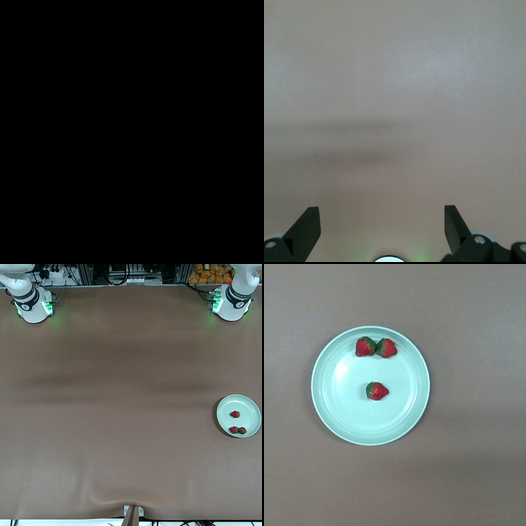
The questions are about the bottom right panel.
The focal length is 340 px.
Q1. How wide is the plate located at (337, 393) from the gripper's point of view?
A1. 0.200 meters

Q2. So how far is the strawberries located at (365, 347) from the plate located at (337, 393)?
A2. 0.094 meters

